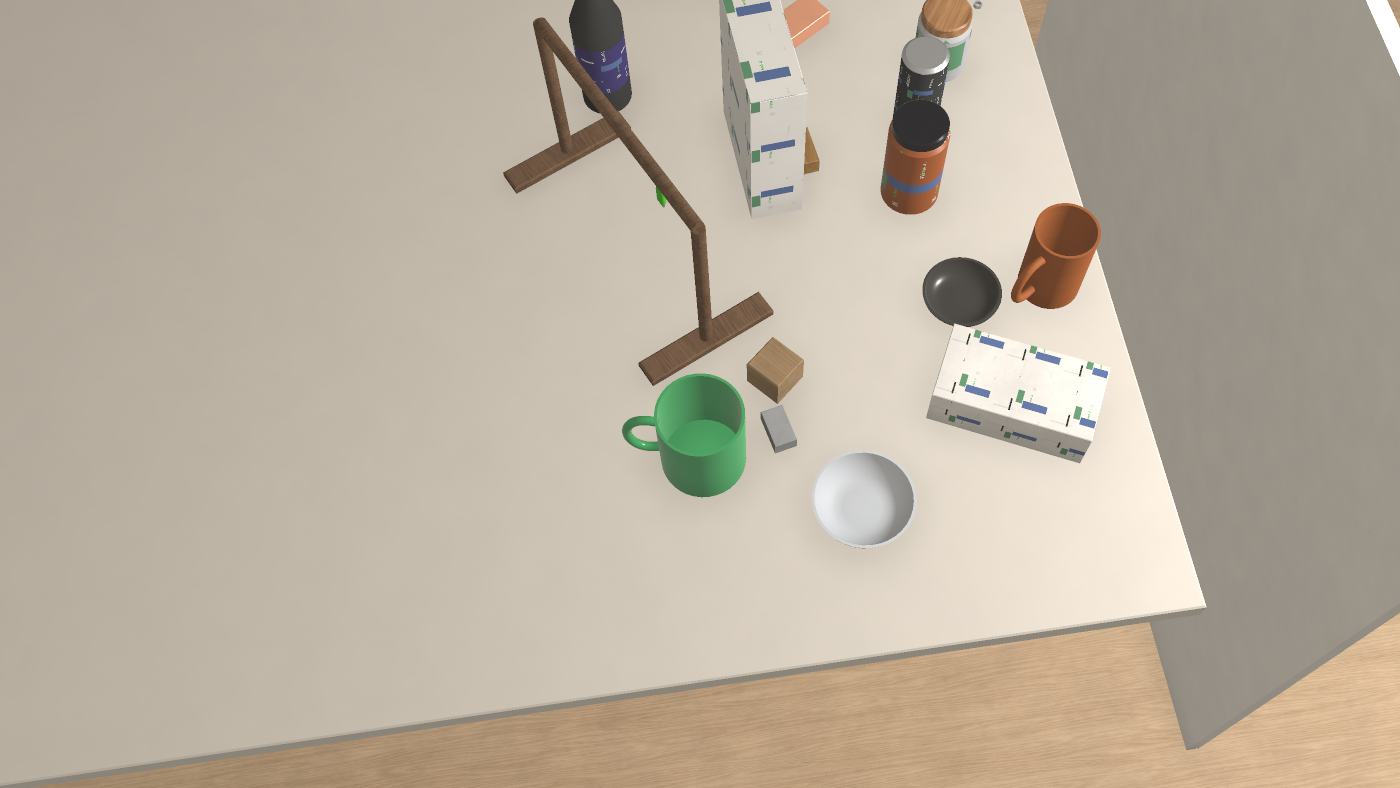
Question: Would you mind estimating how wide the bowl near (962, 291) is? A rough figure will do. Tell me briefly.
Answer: For the bowl near (962, 291), the width is 0.1 m.

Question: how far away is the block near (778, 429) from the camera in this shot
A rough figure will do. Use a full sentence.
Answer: The range from the camera to the block near (778, 429) is 1.5 m.

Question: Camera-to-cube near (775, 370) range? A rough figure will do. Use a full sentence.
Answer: The camera's distance to the cube near (775, 370) comes out to 1.5 m.

